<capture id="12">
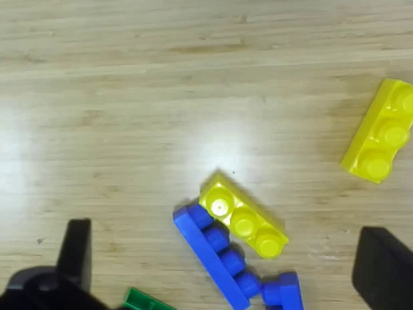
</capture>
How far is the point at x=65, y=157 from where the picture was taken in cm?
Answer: 55.0
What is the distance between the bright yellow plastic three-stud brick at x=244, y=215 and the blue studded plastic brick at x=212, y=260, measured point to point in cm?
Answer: 6.3
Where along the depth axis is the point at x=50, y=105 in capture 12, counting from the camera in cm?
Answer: 54.0
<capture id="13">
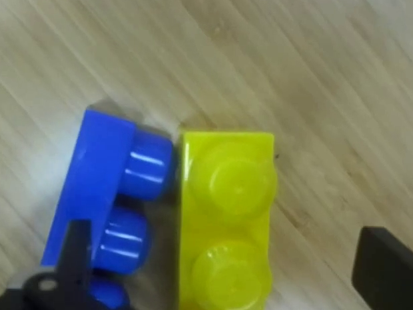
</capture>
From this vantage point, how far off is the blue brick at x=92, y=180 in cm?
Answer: 16.0
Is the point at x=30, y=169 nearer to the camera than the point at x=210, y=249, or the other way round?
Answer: point at x=210, y=249
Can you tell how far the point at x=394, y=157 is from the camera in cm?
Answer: 21.5
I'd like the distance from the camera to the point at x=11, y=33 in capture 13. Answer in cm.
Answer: 19.4
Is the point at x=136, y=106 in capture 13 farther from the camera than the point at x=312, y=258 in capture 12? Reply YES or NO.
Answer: NO
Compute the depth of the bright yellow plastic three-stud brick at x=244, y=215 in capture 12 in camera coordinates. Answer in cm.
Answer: 49.0
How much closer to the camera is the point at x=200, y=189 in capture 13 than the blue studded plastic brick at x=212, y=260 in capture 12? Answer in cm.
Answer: 36.3
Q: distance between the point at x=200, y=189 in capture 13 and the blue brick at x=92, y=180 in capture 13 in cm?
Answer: 3.8
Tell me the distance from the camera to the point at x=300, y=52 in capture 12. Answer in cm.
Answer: 51.7
